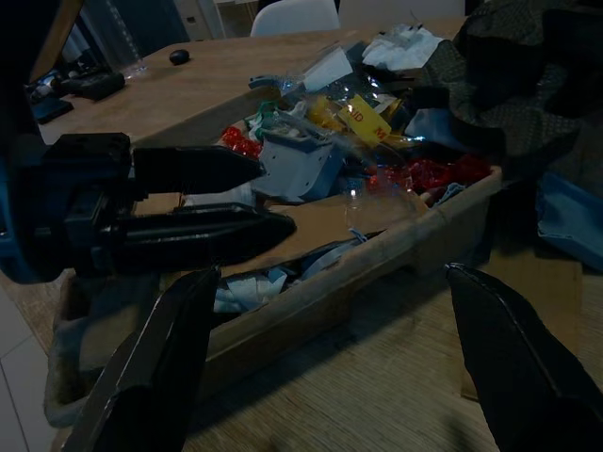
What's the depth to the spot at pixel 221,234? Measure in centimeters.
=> It's 13.4 centimeters away.
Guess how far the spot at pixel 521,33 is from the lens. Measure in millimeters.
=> It's about 168 millimeters away.
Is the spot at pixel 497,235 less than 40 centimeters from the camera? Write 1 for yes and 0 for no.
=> 1
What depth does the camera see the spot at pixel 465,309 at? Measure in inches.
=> 3.8 inches.
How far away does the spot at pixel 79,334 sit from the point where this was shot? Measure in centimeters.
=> It's about 15.4 centimeters away.
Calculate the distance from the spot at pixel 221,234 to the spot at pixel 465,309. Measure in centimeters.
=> Just about 8.1 centimeters.
